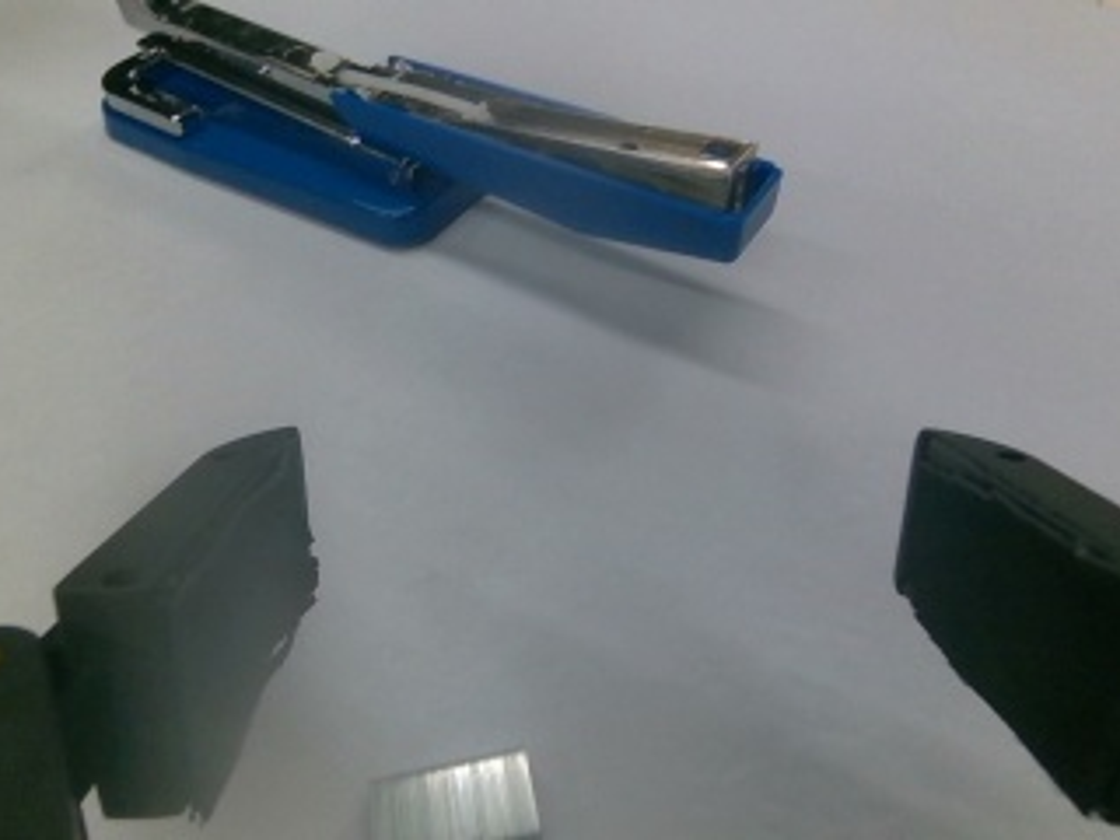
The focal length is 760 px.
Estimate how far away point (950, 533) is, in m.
0.09
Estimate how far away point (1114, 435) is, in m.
0.16
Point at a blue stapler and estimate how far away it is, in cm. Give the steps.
Position in the image: (372, 148)
Opposite edges: (411, 243), (455, 73)
Span in the image = sqrt((455 - 411)^2 + (243 - 73)^2) = 176 px
Actual span: about 4.4 cm
Distance = focal length * actual span / span in the image = 760 * 4.4 / 176 = 19.0 cm
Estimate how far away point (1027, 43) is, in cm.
26.2
